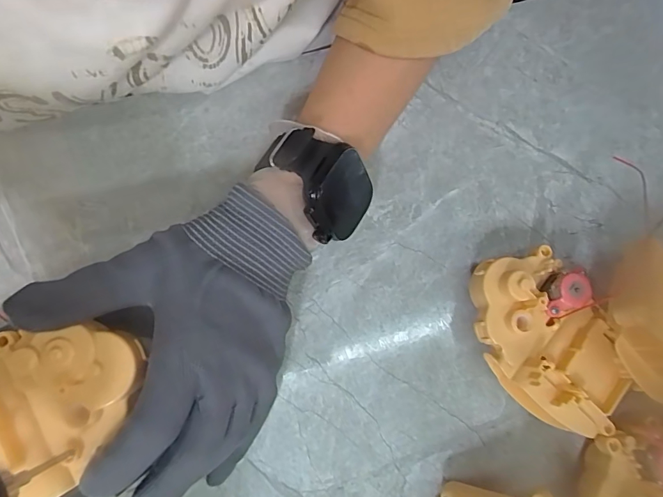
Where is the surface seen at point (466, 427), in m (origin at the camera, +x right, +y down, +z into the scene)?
(0.080, 0.106, 0.250)

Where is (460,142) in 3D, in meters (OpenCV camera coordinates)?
(0.085, -0.070, 0.279)

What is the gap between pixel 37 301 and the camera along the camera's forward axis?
0.181 meters

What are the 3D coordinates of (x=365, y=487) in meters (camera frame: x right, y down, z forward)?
(0.019, 0.136, 0.242)

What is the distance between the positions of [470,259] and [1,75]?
262 mm

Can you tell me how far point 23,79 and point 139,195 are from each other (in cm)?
8.6

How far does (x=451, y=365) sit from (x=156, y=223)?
200 mm

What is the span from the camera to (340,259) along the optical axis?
26.2 cm

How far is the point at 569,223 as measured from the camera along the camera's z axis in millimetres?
273

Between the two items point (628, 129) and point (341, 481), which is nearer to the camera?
point (341, 481)

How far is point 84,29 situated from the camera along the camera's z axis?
17.4 centimetres

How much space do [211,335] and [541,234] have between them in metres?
0.211

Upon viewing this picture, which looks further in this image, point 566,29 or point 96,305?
point 566,29

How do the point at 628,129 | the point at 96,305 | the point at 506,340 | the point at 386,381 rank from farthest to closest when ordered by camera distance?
the point at 628,129, the point at 386,381, the point at 506,340, the point at 96,305

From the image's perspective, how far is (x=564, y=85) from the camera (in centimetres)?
29.0

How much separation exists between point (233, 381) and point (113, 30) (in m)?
0.160

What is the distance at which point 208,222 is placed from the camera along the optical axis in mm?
212

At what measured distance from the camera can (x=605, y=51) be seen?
0.963 feet

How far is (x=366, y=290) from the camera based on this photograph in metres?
0.261

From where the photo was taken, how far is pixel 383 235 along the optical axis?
0.268 meters

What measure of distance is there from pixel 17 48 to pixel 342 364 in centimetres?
21.7

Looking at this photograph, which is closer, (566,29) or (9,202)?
(9,202)

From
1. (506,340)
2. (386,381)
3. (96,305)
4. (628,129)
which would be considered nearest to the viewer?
(96,305)
